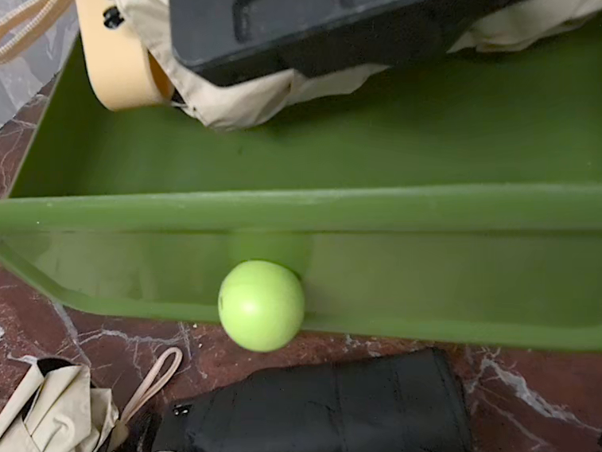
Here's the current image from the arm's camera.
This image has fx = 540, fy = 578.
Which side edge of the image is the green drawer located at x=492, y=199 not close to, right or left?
Left
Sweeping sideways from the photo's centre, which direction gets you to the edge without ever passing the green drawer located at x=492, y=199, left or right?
Left
